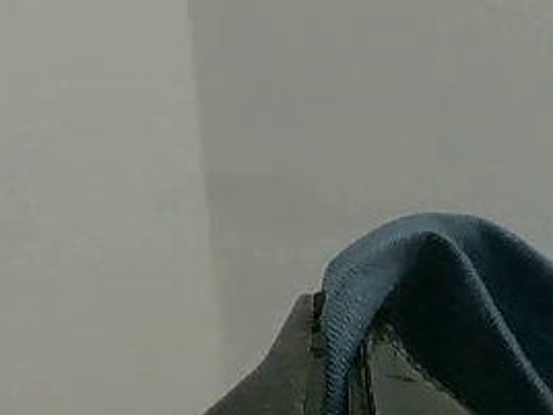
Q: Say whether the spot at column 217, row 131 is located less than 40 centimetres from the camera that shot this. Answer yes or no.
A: No.
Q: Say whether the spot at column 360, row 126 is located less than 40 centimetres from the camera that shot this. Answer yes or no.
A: No.
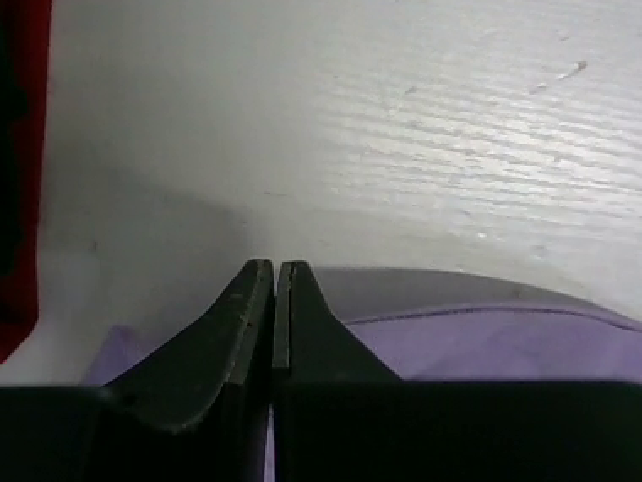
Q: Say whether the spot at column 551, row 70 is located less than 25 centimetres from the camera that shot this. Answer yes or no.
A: Yes.
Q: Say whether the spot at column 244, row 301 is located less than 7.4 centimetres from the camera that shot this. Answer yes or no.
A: No.
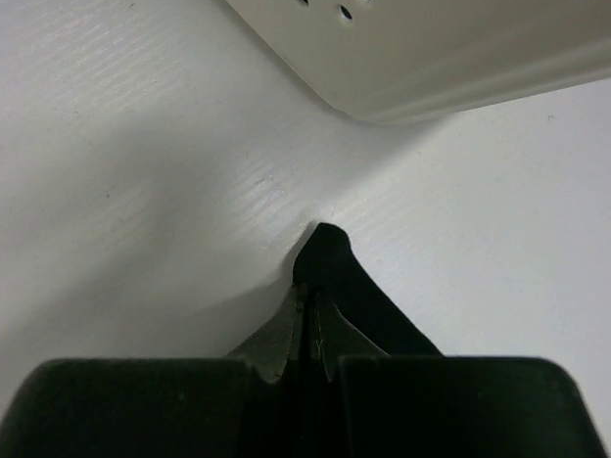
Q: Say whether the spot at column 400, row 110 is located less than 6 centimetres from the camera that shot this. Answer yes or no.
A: No.
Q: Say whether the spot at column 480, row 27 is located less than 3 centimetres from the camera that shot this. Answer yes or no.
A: No.
